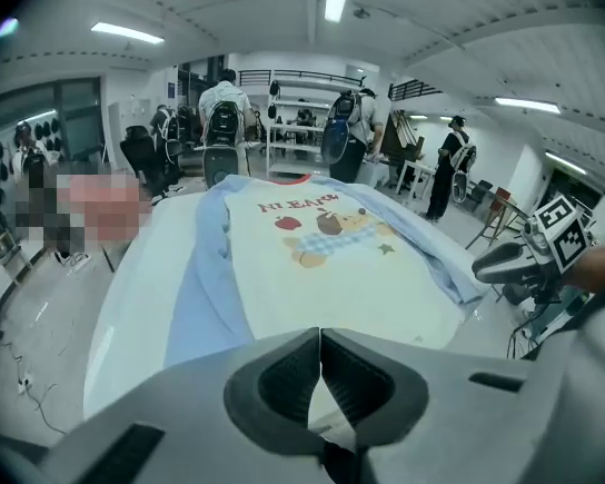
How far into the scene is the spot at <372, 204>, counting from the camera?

45.8 centimeters

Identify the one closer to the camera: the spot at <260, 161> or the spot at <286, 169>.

the spot at <286, 169>

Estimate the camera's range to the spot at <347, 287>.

23.5 centimeters

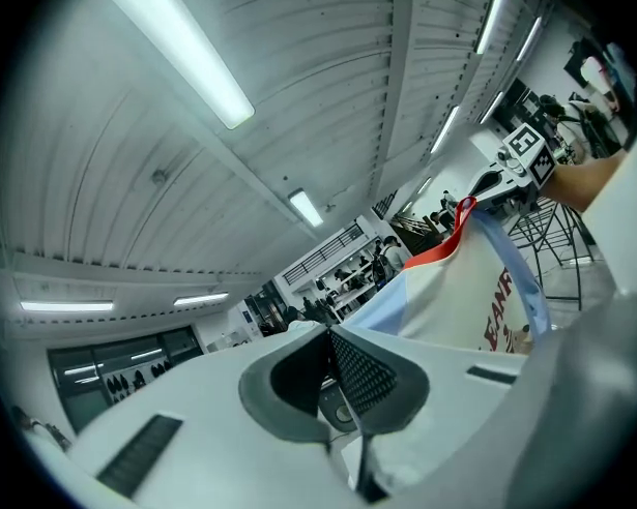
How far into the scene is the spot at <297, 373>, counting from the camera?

7.5 centimeters

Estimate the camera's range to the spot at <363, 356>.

7.2 centimeters

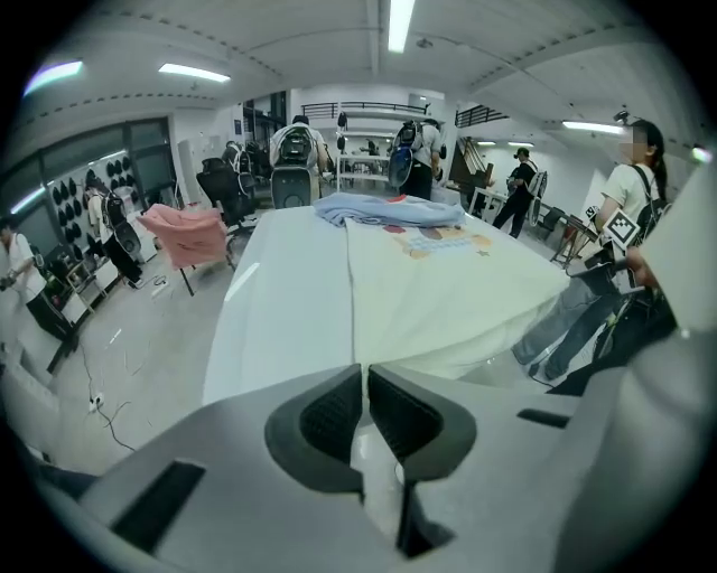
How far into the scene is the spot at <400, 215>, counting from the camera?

41.2 centimeters

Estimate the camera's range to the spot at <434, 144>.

143.8 centimeters

